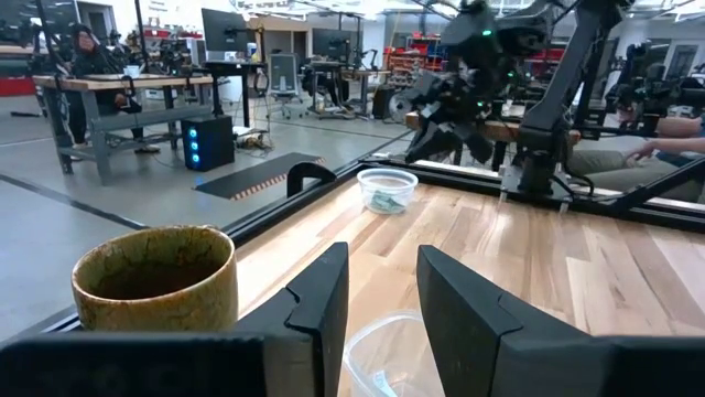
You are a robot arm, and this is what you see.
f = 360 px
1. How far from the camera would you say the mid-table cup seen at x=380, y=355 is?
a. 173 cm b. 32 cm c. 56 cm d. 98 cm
b
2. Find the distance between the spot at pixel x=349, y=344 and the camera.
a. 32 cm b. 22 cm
a
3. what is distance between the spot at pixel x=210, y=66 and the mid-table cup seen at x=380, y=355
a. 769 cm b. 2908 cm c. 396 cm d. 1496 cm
c
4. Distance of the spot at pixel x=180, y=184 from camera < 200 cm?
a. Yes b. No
b
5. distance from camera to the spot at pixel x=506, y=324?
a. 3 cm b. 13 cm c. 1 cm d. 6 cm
d
